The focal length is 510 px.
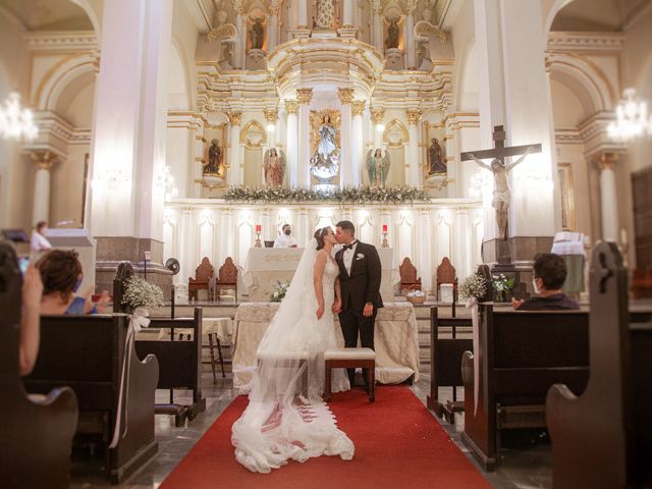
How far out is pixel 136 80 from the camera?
988 cm

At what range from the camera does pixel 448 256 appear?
1501 cm

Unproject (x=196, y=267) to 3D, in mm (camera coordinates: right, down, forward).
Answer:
(-3738, 660, 14805)

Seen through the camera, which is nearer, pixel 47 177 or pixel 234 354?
pixel 47 177

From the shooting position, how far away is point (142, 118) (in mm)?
10102

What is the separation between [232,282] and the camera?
14.1 m

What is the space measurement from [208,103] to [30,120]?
53.2 feet

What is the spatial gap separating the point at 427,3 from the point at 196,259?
12.2 meters

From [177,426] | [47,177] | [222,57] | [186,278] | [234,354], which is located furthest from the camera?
[222,57]

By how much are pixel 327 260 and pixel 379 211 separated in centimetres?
943

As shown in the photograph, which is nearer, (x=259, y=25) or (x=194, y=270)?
(x=194, y=270)

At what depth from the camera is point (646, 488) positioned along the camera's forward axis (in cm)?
185

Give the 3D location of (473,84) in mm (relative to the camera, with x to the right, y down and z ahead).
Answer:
(4685, -5107, 16375)

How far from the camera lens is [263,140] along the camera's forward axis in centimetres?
1798

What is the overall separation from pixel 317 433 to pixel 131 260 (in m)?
6.94

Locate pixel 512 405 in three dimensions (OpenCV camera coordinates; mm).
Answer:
(1257, 1086, 3459)

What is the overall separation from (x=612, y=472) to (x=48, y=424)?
225 centimetres

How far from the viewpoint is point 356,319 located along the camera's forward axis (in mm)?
6125

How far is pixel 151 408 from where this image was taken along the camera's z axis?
12.2ft

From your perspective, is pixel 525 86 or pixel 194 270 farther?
pixel 194 270

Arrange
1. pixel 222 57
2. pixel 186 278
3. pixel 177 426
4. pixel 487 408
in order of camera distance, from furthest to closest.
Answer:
pixel 222 57, pixel 186 278, pixel 177 426, pixel 487 408

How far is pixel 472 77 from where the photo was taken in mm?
16203

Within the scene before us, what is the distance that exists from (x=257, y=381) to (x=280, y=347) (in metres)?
0.43
